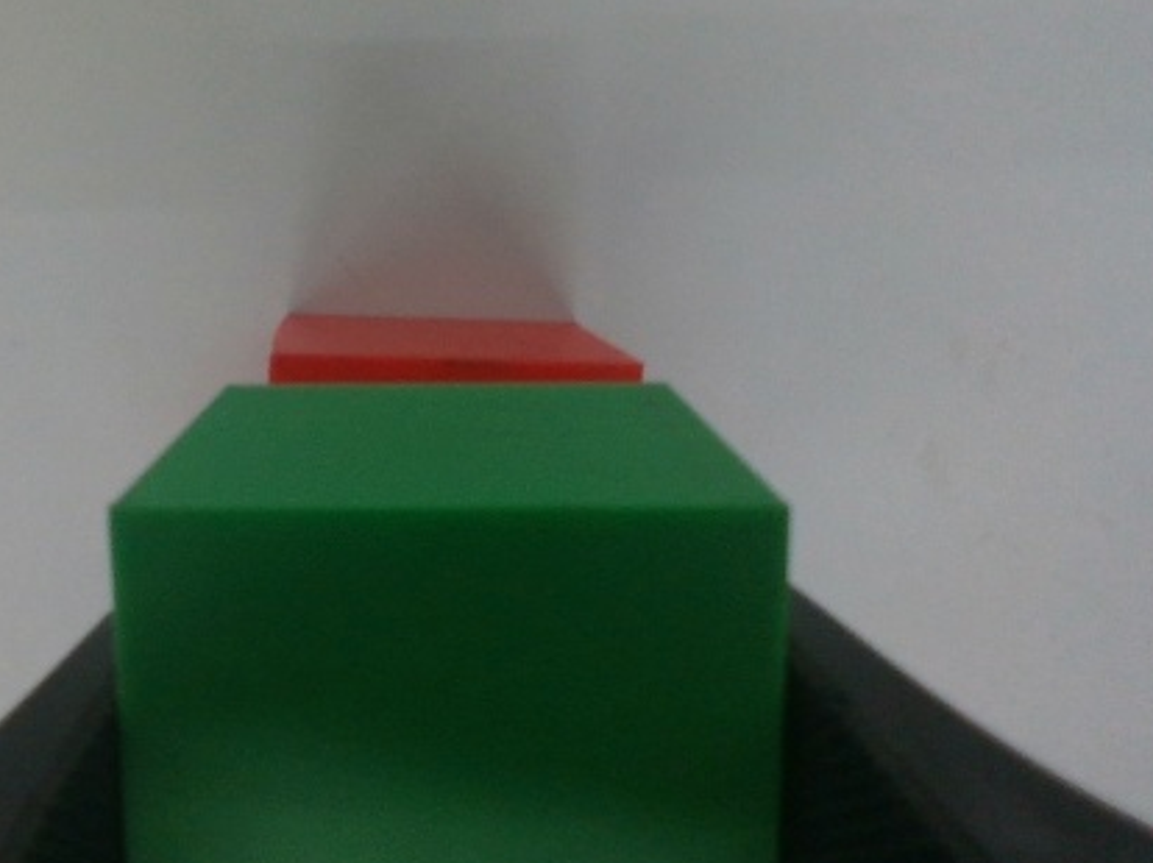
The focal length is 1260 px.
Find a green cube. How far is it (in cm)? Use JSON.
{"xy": [452, 574], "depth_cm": 10.2}
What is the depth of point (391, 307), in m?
0.207
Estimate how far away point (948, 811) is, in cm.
7.6
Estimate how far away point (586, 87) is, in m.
0.202
